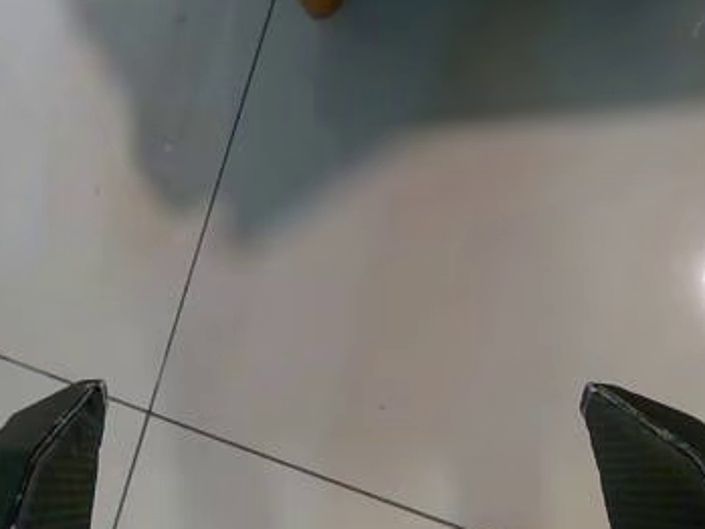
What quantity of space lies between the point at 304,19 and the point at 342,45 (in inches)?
2.18

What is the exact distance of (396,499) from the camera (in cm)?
72.9

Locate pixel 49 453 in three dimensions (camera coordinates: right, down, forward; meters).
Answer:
(-0.033, 0.020, 0.084)

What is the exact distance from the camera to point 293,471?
0.768 metres

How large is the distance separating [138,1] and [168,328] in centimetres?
39.4

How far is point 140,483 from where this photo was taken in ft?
2.682

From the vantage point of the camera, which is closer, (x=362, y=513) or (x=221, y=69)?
(x=362, y=513)

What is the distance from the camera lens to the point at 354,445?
754mm

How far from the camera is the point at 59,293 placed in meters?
0.905

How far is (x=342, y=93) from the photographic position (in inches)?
33.79

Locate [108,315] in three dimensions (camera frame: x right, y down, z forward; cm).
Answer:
(-27.3, 5.6, 87.9)

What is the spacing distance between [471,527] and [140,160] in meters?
0.527

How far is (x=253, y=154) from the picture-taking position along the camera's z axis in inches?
34.15

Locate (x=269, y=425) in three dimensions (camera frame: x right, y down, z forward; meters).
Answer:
(-0.084, 0.157, 0.789)

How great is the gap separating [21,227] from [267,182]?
319mm

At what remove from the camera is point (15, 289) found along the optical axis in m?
0.925

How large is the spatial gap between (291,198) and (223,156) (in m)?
0.096

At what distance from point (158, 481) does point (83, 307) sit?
21.8cm

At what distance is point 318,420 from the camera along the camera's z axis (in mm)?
773
